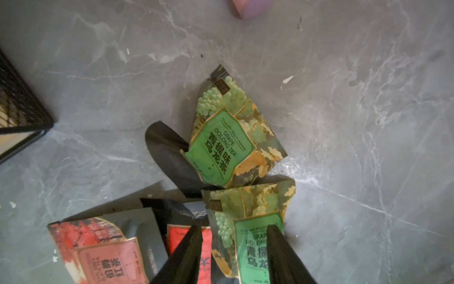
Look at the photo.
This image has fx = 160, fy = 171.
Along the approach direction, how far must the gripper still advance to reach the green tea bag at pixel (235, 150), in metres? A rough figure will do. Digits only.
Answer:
0.03
